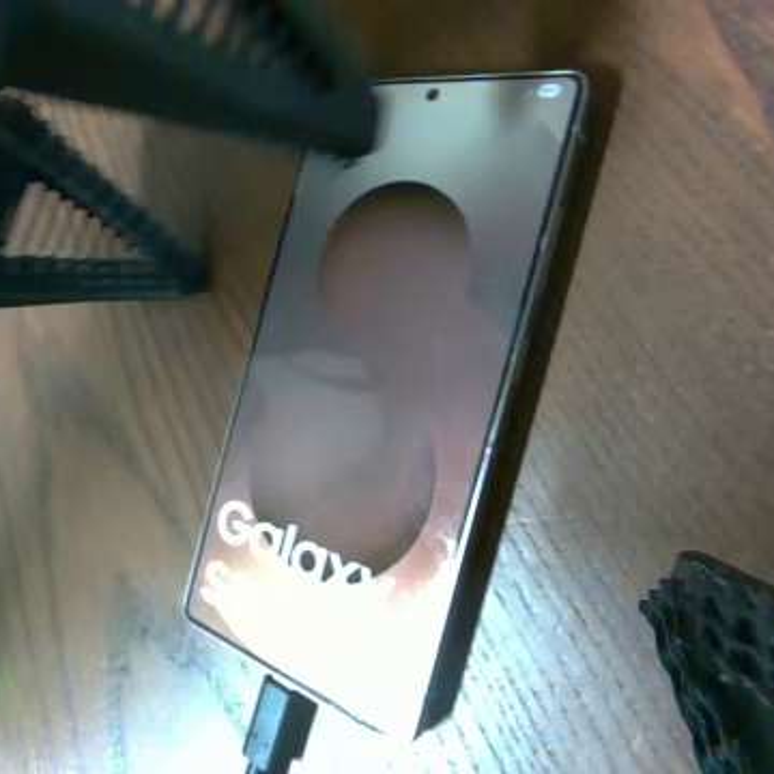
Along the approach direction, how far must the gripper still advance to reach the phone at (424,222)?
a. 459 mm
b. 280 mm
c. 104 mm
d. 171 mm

c

